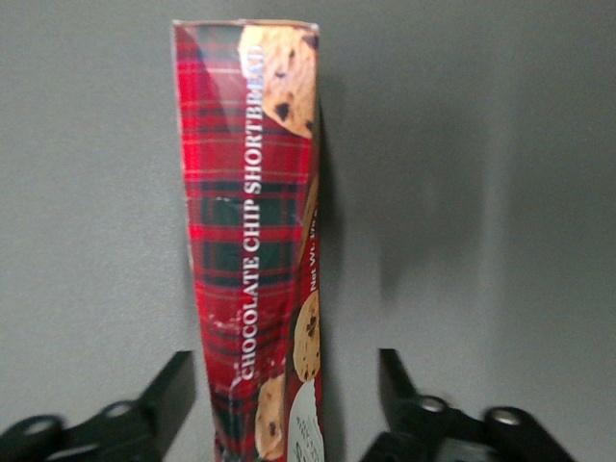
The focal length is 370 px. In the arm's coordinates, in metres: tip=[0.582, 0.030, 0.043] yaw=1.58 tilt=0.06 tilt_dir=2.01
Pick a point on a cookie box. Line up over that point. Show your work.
Cookie box: at (244, 72)
Where the gripper would land: (283, 355)
Error right in the picture ~ -0.007 m
Error up in the picture ~ 0.104 m
Picture right, in the arm's axes = (cos(yaw), sin(yaw)) = (cos(1.58), sin(1.58)) = (-0.009, 1.000)
Picture up, in the arm's axes = (-sin(yaw), cos(yaw)) = (-1.000, -0.009)
Move = error right * picture right + error up * picture up = -0.007 * (-0.009, 1.000) + 0.104 * (-1.000, -0.009) = (-0.104, -0.008) m
Goal = tip + move = (0.582, 0.030) + (-0.104, -0.008) = (0.478, 0.022) m
Distance to move = sqrt((-0.104)**2 + (-0.008)**2) = 0.104 m
Lined up to begin with (within 0.02 m)? 0.104 >= 0.02, so no
